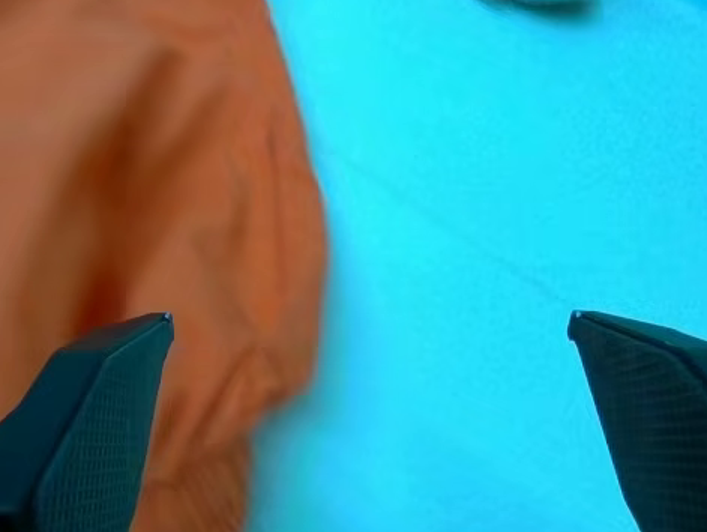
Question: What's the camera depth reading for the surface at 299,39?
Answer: 0.324 m

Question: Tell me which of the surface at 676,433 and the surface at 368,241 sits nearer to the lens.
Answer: The surface at 676,433

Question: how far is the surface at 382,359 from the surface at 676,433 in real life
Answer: 0.136 m

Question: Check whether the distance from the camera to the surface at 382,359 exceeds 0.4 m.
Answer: Nope

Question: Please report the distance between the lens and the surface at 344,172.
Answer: 0.268 m

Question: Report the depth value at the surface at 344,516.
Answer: 0.169 m

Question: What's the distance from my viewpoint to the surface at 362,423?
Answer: 0.190 m

